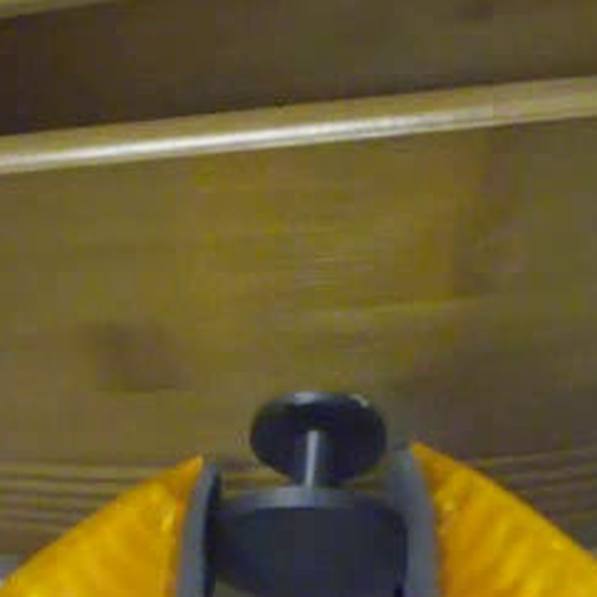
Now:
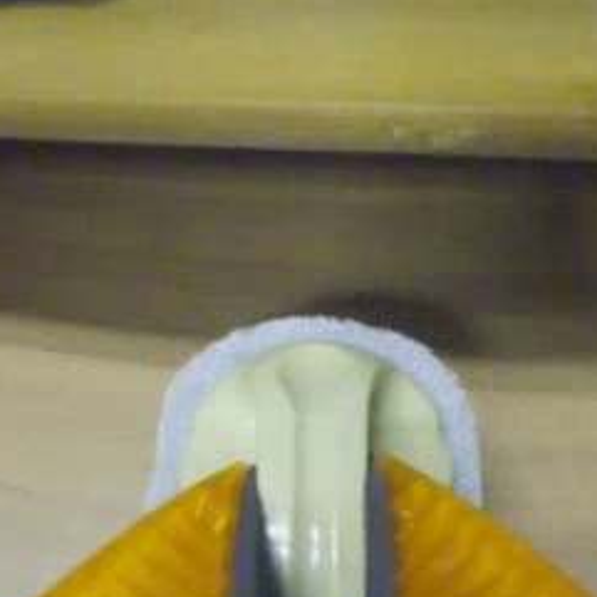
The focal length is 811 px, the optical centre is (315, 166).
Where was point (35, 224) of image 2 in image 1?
hidden
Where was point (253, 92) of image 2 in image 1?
out of view
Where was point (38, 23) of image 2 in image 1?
out of view
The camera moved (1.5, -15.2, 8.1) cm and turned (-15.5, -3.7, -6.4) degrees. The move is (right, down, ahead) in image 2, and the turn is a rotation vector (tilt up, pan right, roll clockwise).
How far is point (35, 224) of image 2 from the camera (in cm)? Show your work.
In image 1: hidden, so can't triangulate
Depth by eye ≈ 33.4 cm
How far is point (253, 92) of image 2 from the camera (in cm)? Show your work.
In image 1: out of view, so can't triangulate
Depth by eye ≈ 18.4 cm
